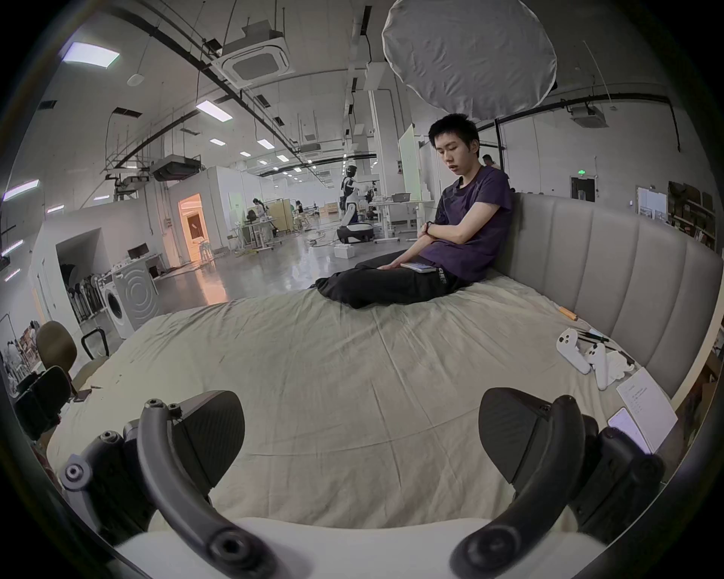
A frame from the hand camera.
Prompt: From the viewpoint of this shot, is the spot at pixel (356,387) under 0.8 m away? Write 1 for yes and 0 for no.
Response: 1

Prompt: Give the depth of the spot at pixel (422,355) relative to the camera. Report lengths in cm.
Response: 48.4 cm

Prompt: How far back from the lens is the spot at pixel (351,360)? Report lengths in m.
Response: 0.507 m

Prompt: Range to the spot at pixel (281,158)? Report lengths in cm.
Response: 546.5 cm

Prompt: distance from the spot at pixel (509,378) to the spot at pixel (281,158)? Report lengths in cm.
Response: 716.2 cm

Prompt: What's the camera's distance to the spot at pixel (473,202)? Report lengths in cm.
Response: 72.4 cm

